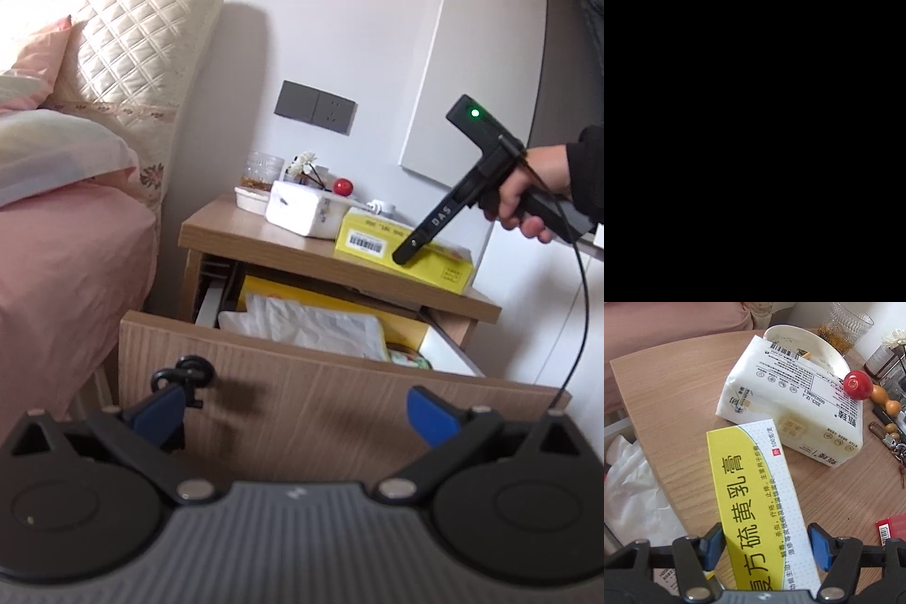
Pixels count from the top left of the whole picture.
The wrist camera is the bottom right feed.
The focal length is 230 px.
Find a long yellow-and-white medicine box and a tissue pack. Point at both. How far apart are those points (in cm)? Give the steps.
Long yellow-and-white medicine box: pixel (750, 485), depth ≈ 12.5 cm
Tissue pack: pixel (793, 405), depth ≈ 18.5 cm
Difference in the image plane ≈ 7.1 cm
Depth difference = 18.5 − 12.5 = 6.0 cm
Distance = √(difference in the image plane² + depth difference²) = √(7.1² + 6.0²) = 9.3 cm
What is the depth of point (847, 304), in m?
0.302
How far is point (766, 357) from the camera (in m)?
0.195
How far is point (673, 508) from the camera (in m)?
0.182
